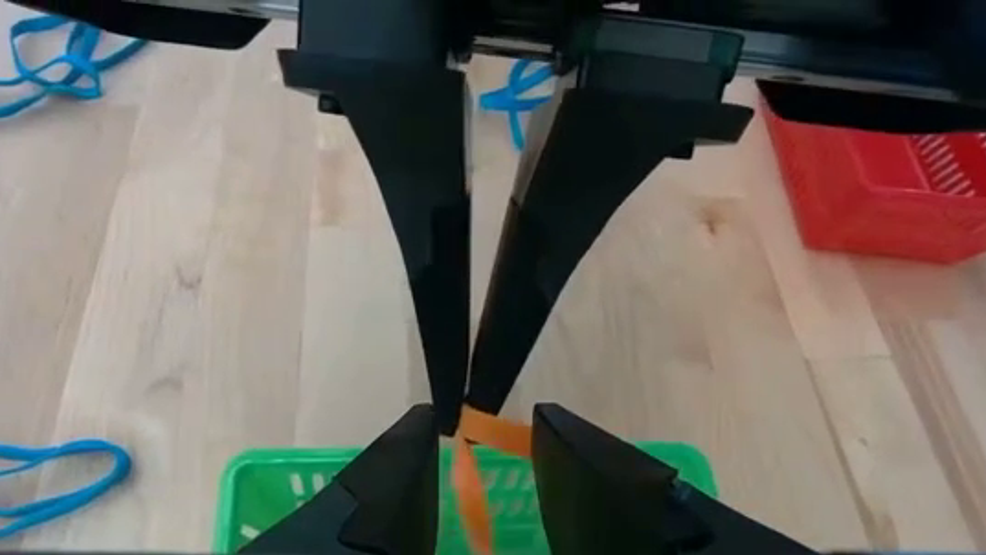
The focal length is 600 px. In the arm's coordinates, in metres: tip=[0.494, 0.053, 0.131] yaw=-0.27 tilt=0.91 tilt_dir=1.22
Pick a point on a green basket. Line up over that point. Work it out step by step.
Green basket: pixel (272, 478)
Spot straight below the gripper: (470, 484)
Gap right in the image ≈ -0.053 m
Gap up in the image ≈ 0.018 m
Image right, in the arm's axes = (cos(yaw), sin(yaw)) = (cos(-0.27), sin(-0.27)) = (0.964, -0.267)
Image up, in the arm's axes = (-sin(yaw), cos(yaw)) = (0.267, 0.964)
Move = gap right · image right + gap up · image up = -0.053 · (0.964, -0.267) + 0.018 · (0.267, 0.964) = (-0.046, 0.032) m
Goal = tip + move = (0.494, 0.053) + (-0.046, 0.032) = (0.448, 0.085) m
Length of the move = √((-0.046)² + 0.032²) = 0.056 m
Already lined up (within 0.02 m)? 0.056 ≥ 0.02, so no
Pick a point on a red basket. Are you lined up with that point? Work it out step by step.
Red basket: pixel (900, 195)
Spot straight below the gripper: (470, 484)
Gap right in the image ≈ 0.211 m
Gap up in the image ≈ 0.154 m
Image right, in the arm's axes = (cos(yaw), sin(yaw)) = (cos(-0.27), sin(-0.27)) = (0.964, -0.267)
Image up, in the arm's axes = (-sin(yaw), cos(yaw)) = (0.267, 0.964)
Move = gap right · image right + gap up · image up = 0.211 · (0.964, -0.267) + 0.154 · (0.267, 0.964) = (0.245, 0.092) m
Goal = tip + move = (0.494, 0.053) + (0.245, 0.092) = (0.739, 0.145) m
Length of the move = √(0.245² + 0.092²) = 0.262 m
Lined up (within 0.02 m)? 0.262 ≥ 0.02, so no
